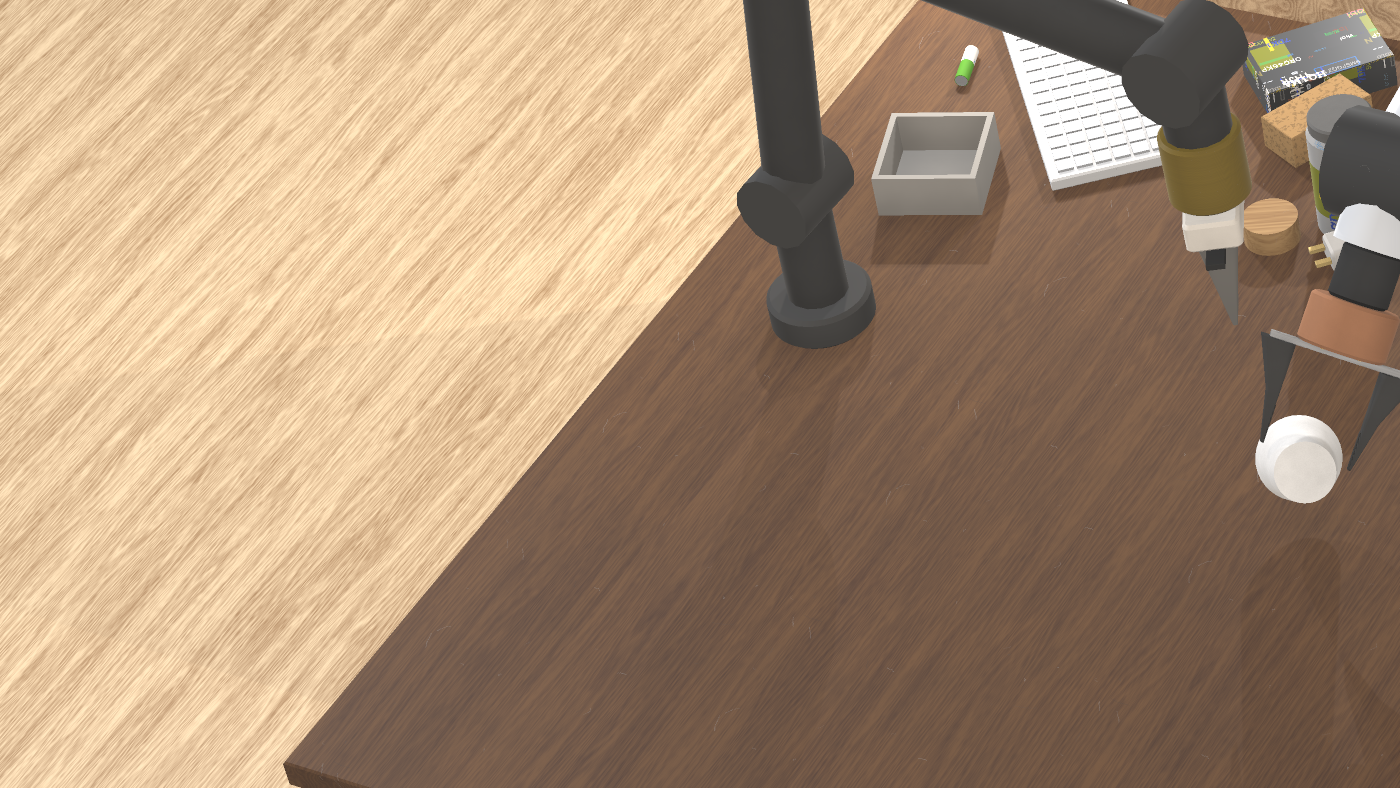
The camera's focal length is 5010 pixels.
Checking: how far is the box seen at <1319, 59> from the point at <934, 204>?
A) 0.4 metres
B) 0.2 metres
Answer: A)
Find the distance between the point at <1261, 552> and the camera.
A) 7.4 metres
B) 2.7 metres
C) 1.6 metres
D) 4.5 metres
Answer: D)
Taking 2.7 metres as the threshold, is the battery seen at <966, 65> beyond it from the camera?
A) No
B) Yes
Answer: B)
